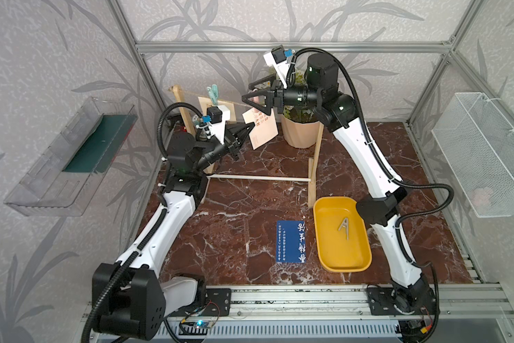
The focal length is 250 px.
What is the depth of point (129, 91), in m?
0.959
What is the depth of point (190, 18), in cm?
89.5
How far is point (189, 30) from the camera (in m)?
0.934
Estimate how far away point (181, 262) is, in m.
0.827
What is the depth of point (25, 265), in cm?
57.4
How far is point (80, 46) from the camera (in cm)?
72.7
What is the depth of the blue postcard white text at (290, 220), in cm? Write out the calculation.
Physical span ≈ 10.2 cm
Opposite edges: (276, 220), (305, 220)
Apparent span = 305 - 276 = 29 px
Depth = focal length * physical span / apparent span = 250 * 10.2 / 29 = 87.9 cm
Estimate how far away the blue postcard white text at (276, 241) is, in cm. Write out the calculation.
Physical span ≈ 13.6 cm
Opposite edges: (276, 220), (276, 262)
Apparent span = 262 - 220 = 42 px
Depth = focal length * physical span / apparent span = 250 * 13.6 / 42 = 81.0 cm
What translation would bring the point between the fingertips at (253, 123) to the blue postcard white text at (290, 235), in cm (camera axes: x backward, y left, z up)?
-19.0, -11.2, -37.3
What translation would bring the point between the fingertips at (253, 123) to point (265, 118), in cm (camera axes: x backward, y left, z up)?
-2.1, -3.4, 1.3
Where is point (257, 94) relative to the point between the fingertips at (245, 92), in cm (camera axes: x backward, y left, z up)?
5.2, -3.5, -1.4
